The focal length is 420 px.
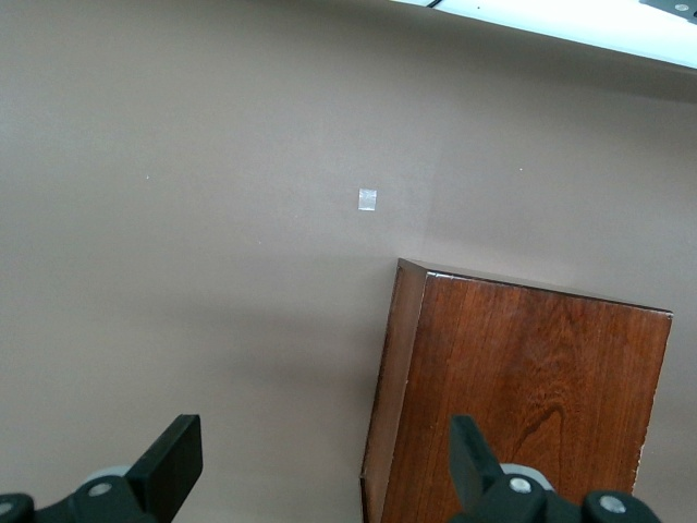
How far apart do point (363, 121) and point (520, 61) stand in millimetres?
243

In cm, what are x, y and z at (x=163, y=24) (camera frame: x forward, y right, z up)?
(58.4, -26.3, 33.8)

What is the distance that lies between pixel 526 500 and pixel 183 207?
1.959 feet

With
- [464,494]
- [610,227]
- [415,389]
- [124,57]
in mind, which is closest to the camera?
[464,494]

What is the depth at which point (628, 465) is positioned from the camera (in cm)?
43.5

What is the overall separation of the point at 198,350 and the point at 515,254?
49.0 cm

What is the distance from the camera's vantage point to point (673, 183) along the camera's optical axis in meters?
0.626

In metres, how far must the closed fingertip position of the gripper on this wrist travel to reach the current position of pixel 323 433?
0.508

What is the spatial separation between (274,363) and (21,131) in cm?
48.6

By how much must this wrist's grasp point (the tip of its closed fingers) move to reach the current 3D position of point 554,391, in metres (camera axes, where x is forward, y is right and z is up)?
(0.261, 0.216, -0.065)

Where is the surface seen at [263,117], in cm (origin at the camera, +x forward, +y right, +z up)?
(59.9, -12.6, 21.2)

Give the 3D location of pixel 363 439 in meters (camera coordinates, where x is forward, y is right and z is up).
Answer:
(0.637, 0.017, -0.262)

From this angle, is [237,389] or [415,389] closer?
[415,389]

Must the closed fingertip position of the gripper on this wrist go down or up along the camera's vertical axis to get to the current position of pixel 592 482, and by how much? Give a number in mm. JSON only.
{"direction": "down", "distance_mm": 162}

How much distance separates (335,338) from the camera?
62.6cm

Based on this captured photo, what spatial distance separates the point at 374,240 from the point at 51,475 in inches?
23.43

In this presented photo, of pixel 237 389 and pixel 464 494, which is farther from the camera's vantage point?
pixel 237 389

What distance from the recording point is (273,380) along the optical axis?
62.7 cm

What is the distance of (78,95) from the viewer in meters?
0.588

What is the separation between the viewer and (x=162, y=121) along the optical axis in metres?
0.595

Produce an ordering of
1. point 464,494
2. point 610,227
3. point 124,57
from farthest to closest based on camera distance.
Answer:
point 610,227 → point 124,57 → point 464,494

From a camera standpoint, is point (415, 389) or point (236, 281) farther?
point (236, 281)

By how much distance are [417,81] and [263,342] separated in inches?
17.33

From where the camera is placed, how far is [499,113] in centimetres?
60.9

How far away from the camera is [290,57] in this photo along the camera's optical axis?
23.34 inches

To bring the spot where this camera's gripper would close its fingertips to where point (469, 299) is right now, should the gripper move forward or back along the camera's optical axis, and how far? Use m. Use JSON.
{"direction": "forward", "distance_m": 0.251}

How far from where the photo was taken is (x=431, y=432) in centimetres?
42.3
